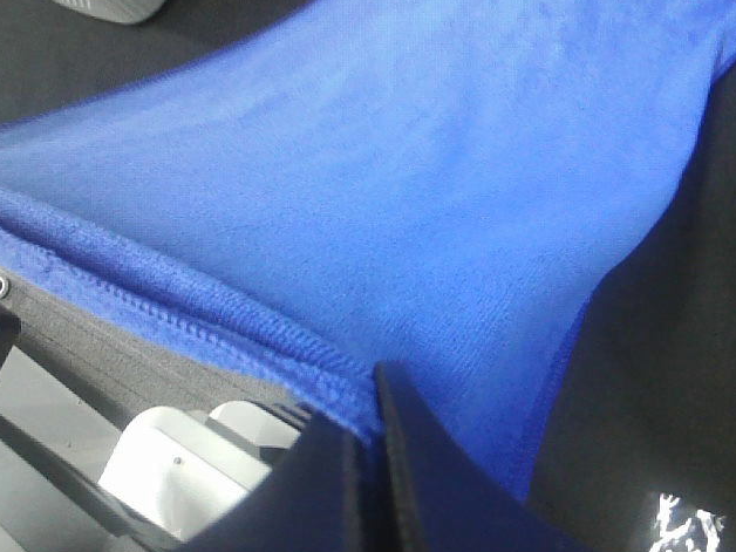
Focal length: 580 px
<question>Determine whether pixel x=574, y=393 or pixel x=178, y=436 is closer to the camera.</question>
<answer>pixel x=574, y=393</answer>
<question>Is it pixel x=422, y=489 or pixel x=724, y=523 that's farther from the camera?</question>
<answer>pixel x=724, y=523</answer>
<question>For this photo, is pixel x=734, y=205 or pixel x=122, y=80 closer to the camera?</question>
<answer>pixel x=734, y=205</answer>
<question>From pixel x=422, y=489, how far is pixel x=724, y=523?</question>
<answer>approx. 0.38 m</answer>
